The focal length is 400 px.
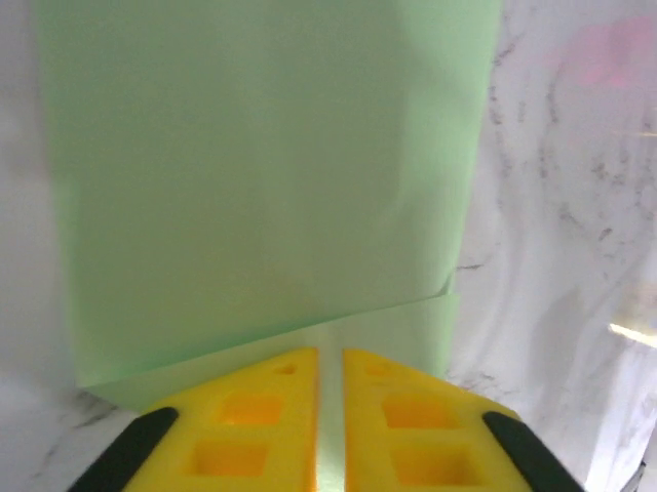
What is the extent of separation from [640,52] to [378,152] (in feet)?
0.509

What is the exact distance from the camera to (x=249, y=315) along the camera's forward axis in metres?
0.083

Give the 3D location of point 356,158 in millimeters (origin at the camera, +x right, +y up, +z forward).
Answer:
(7, 19, 89)

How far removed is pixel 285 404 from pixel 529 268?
0.128 m

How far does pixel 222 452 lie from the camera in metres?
0.058

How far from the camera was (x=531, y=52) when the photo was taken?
0.120m

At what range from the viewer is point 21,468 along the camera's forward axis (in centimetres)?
6.4

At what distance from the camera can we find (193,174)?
68mm

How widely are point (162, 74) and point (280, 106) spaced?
0.070 ft

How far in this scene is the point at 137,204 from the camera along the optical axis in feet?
0.209

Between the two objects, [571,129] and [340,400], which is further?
[571,129]

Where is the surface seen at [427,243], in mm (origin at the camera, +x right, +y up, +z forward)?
(28, 0, 113)

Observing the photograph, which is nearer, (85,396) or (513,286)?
(85,396)

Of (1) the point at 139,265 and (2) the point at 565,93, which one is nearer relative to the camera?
(1) the point at 139,265

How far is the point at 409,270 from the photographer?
4.37 inches

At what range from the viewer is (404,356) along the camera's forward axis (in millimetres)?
119

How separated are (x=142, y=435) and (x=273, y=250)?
0.039 meters

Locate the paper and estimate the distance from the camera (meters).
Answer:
[267,174], 0.076 meters
